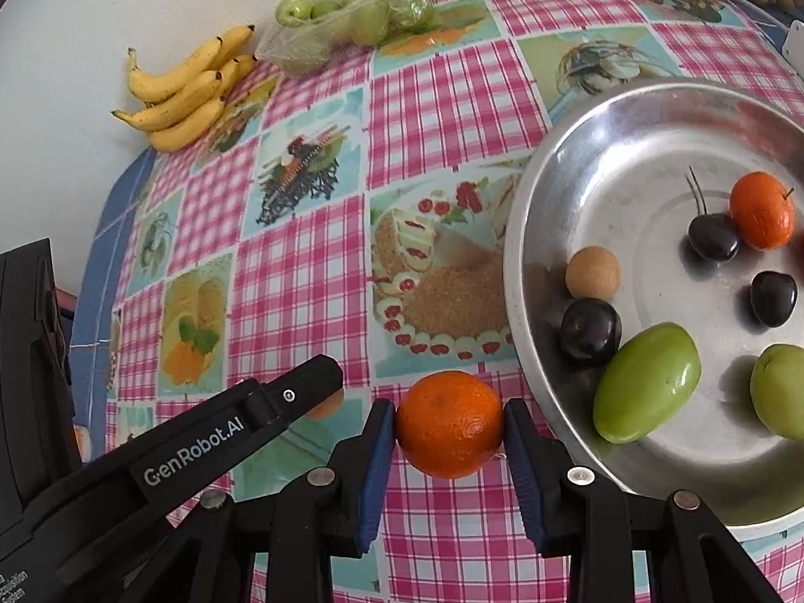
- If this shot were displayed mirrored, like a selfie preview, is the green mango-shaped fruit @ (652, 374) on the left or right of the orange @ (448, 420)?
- left
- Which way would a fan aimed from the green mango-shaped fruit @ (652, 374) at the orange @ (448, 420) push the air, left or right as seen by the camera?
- left
